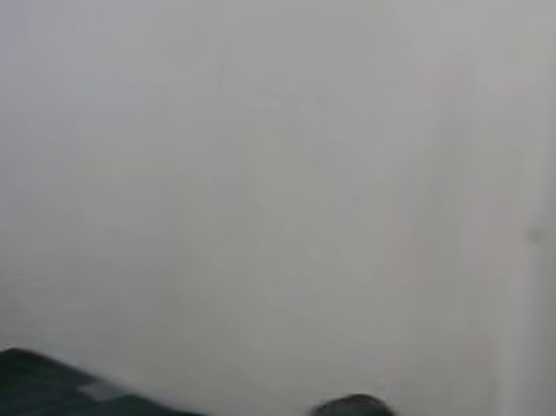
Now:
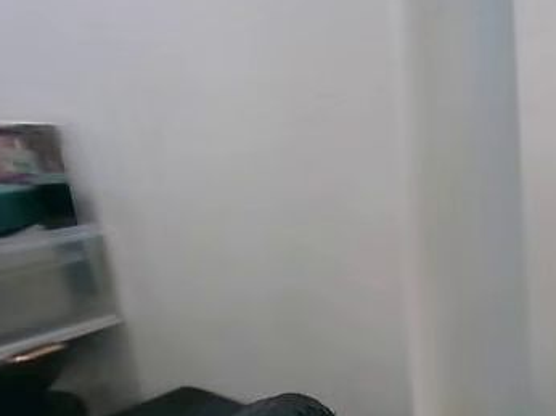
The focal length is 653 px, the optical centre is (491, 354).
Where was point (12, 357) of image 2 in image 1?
out of view
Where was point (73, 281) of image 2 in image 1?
out of view
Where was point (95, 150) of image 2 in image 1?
out of view
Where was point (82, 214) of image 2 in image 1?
out of view
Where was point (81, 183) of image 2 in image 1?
out of view
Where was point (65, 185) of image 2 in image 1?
out of view
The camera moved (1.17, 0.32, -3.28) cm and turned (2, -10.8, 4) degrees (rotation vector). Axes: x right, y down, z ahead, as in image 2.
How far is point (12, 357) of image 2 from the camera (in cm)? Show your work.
Same point in image 1: out of view, so can't triangulate
Estimated depth: about 85.0 cm
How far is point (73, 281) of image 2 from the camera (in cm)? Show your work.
Same point in image 1: out of view, so can't triangulate
Estimated depth: about 90.0 cm
